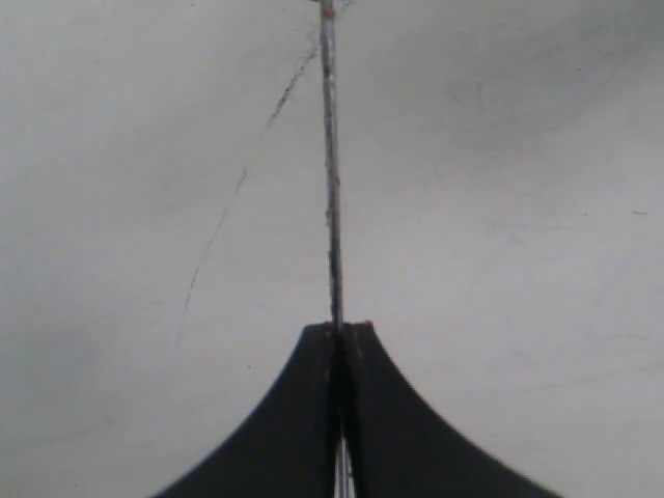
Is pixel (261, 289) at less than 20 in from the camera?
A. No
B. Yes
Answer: B
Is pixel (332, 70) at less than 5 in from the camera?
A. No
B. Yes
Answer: A
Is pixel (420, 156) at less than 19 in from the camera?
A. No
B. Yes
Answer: B
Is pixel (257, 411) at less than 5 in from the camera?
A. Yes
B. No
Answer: A
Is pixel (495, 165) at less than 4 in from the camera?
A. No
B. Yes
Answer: A
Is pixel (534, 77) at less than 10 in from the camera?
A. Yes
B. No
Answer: A
